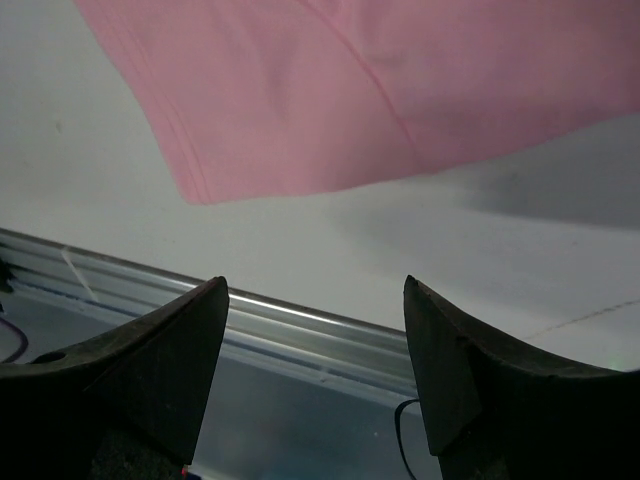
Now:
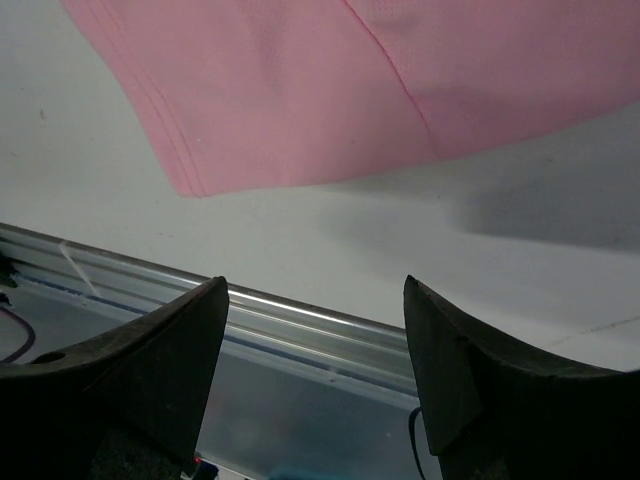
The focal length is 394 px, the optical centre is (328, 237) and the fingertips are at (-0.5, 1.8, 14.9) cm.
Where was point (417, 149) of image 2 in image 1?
[405, 164]
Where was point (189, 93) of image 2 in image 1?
[203, 113]
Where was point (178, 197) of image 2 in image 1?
[186, 205]
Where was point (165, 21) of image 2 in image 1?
[187, 52]
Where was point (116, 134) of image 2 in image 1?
[130, 147]
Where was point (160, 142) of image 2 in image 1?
[172, 155]
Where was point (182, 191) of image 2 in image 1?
[190, 199]
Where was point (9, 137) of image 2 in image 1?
[24, 147]
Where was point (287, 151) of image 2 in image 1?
[290, 164]
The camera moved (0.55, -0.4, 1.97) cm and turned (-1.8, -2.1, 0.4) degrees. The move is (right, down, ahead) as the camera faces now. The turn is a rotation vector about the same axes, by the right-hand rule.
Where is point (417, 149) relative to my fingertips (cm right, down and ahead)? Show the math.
Same point in image 1: (405, 164)
Lens distortion: small
Corrected for the turn = (405, 164) rotated by (1.8, 2.1, -0.4) degrees = (420, 150)
Parallax in x = 420 - 417 = 3 px, too small to triangulate
Depth by eye ≈ 14.4 cm
Right of the camera = (x - centre x) × depth / focal length = (417 - 328) × 14.4 / 394 = 3.3 cm
Down from the camera = (y - centre y) × depth / focal length = (149 - 237) × 14.4 / 394 = -3.2 cm
From the fingertips = (right, down, depth) - fingertips = (3.3, -3.2, 14.4) - (-0.5, 1.8, 14.9) = (3.8, -5.0, -0.5) cm
Would closing now pinch that exact spot? no
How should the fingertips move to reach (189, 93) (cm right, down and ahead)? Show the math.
Same point in image 1: (203, 113)
Lens distortion: small
Corrected for the turn = (203, 113) rotated by (1.8, 2.1, -0.4) degrees = (217, 102)
Parallax in x = 217 - 189 = 28 px
Pixels from centre = 217 - 328 = -111 px
Depth = (focal length × move right - pixels from centre × move ahead) / parallax = (394 × 0.55 - (-111) × 1.97) / 28 = (216.7 - (-218.67)) / 28 = 435.37 / 28 = 15.5 cm
Right of the camera = (x - centre x) × depth / focal length = (189 - 328) × 15.5 / 394 = -5.5 cm
Down from the camera = (y - centre y) × depth / focal length = (93 - 237) × 15.5 / 394 = -5.7 cm
From the fingertips = (right, down, depth) - fingertips = (-5.5, -5.7, 15.5) - (-0.5, 1.8, 14.9) = (-5.0, -7.5, 0.6) cm
Would closing now pinch that exact spot? no
